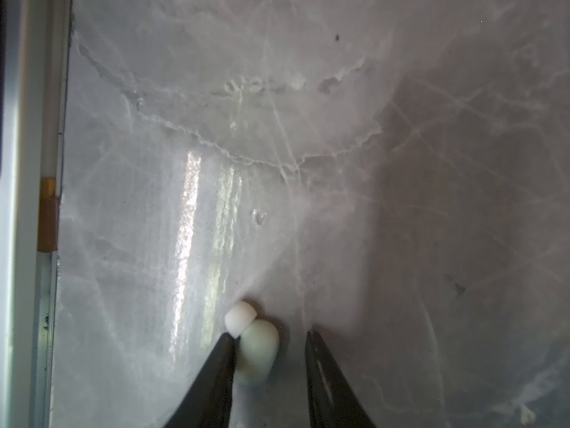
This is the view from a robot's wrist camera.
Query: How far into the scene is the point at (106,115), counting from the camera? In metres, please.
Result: 0.092
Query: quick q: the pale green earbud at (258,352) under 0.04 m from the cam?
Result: No.
